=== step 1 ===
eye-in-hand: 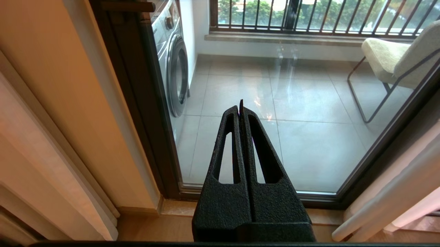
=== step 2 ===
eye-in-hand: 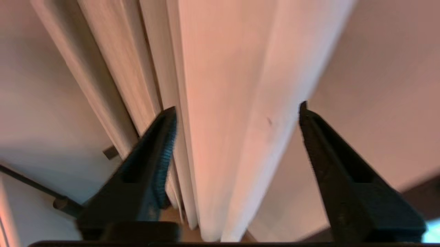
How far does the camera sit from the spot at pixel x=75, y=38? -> 38.4cm
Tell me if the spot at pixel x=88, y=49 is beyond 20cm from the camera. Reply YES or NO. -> YES
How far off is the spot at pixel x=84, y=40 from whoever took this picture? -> 40.0cm
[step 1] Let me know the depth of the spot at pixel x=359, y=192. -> 110.2cm
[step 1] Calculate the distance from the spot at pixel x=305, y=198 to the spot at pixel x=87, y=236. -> 113.1cm
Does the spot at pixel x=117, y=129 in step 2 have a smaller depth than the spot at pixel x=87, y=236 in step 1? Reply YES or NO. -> YES
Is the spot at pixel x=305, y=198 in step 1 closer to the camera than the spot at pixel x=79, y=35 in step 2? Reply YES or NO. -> NO
